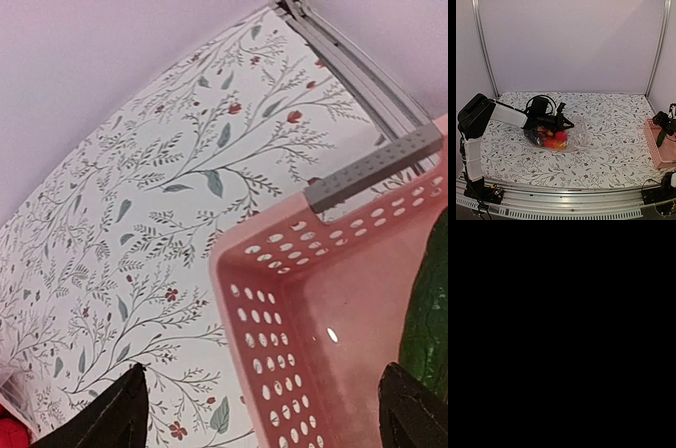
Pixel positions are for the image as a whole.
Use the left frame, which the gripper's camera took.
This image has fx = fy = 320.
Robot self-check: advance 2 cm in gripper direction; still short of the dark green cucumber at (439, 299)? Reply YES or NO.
YES
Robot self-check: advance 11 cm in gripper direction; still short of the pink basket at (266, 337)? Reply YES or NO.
NO
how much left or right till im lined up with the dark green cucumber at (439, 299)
9.5 cm right
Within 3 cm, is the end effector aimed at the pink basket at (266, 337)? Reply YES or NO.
NO
